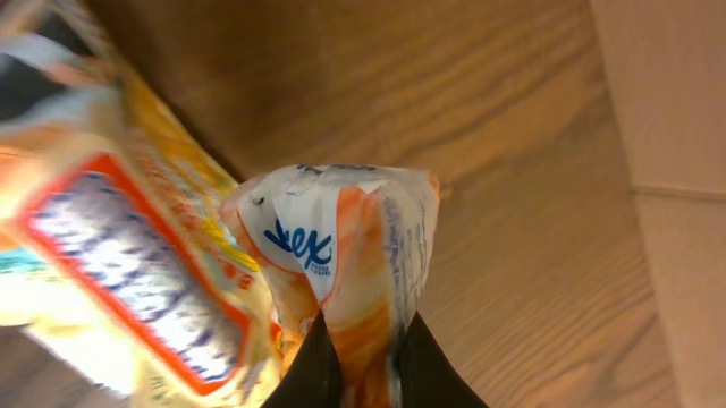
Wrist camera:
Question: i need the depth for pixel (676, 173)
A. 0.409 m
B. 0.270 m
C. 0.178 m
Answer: B

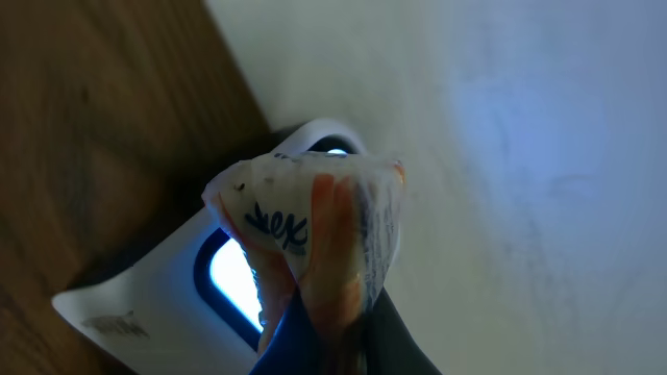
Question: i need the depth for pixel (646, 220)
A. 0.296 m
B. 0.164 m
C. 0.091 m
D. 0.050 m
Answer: B

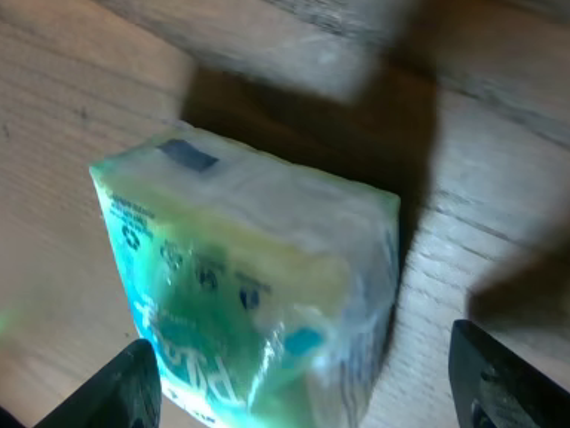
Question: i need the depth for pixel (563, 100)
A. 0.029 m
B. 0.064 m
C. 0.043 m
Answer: B

